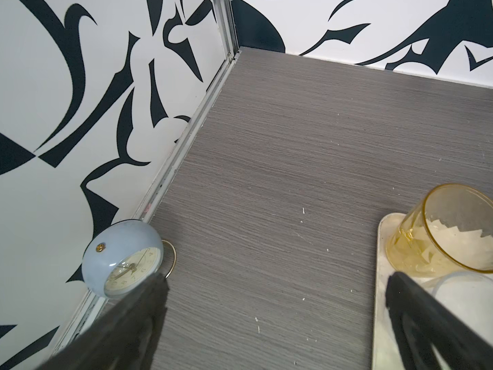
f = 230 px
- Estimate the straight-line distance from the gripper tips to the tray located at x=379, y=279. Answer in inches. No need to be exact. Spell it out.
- eleven inches
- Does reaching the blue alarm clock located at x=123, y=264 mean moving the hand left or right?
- left
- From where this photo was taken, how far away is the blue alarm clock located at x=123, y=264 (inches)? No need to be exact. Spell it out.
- eleven inches
